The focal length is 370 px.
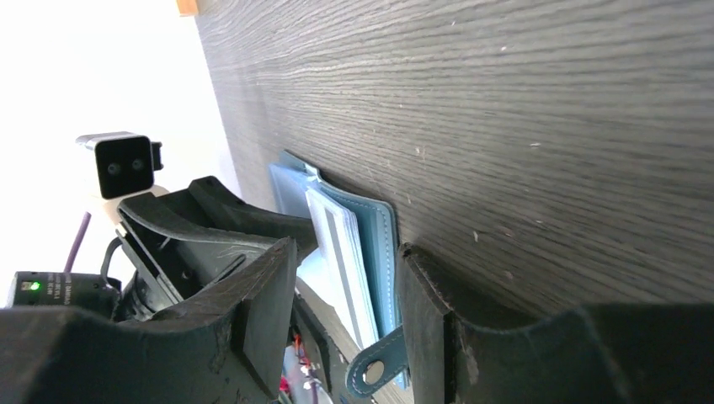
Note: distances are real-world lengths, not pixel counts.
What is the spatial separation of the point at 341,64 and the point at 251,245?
0.371 ft

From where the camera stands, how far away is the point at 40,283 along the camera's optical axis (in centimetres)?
24.3

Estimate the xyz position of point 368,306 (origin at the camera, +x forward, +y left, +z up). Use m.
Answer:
(0.182, -0.008, -0.050)

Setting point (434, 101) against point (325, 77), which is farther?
point (325, 77)

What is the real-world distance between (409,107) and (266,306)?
0.255ft

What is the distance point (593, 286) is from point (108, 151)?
27.4 centimetres

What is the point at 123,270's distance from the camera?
10.97 inches

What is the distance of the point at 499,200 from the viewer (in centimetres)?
9.8

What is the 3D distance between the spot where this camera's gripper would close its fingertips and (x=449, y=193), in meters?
0.052

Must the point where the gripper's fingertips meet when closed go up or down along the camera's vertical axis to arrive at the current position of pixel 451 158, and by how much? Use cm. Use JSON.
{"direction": "up", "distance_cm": 3.3}

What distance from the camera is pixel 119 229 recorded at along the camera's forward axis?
23.4cm

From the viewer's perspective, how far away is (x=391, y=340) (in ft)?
0.455

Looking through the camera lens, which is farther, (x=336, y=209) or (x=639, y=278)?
(x=336, y=209)

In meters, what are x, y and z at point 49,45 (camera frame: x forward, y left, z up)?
(0.472, 0.397, 0.211)

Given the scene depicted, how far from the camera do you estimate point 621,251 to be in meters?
0.073

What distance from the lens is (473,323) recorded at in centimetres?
6.4

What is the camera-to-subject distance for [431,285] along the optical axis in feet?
0.314

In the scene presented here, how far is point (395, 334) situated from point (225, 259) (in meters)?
0.124

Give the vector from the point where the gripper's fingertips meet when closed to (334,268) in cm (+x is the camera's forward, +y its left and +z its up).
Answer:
(5.6, 0.7, -1.7)

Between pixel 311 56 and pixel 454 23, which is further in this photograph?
pixel 311 56

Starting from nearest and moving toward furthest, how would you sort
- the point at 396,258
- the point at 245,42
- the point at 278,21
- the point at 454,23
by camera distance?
the point at 454,23 → the point at 396,258 → the point at 278,21 → the point at 245,42

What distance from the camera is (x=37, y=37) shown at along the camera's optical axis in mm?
464

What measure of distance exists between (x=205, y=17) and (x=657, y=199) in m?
0.455

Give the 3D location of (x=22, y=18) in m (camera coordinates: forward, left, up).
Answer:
(0.453, 0.414, 0.237)

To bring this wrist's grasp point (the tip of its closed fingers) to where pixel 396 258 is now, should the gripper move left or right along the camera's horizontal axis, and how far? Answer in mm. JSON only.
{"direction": "right", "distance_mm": 21}

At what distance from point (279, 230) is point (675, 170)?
0.690 feet

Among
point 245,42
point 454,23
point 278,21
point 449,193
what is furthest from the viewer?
point 245,42
